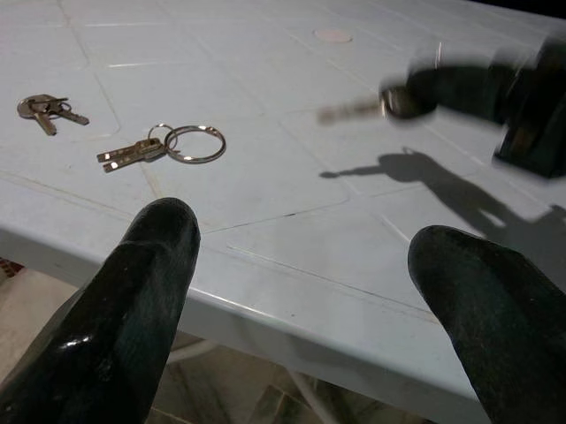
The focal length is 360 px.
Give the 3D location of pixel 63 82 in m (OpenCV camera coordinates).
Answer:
(-0.182, -0.108, 0.293)

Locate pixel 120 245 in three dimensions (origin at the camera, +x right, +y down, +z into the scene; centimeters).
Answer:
(-3.5, 0.7, 7.7)

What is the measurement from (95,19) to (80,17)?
1.8 centimetres

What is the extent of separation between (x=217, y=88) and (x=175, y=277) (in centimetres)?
26.0

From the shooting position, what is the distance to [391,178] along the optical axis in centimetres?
24.3

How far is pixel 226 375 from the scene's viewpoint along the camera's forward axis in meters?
0.840

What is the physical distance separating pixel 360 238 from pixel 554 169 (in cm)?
9.4

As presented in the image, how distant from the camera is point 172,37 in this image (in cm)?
38.3

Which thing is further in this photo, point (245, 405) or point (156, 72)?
point (245, 405)

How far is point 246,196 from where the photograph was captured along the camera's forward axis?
218 mm

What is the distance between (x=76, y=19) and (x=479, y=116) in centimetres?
42.8

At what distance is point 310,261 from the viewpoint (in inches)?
7.41

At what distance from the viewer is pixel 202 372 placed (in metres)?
0.840

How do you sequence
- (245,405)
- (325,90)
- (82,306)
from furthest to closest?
(245,405), (325,90), (82,306)

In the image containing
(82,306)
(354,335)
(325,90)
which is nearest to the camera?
(82,306)

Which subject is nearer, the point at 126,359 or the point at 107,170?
the point at 126,359

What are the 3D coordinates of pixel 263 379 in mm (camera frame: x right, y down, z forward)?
(-52, 389, 844)

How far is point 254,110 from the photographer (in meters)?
0.288

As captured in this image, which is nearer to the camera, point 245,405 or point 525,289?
point 525,289

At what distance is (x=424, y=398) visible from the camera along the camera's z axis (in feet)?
0.526

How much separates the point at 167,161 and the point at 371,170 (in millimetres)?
137

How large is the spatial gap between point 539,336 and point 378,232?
0.148 m

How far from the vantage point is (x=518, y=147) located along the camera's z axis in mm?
159
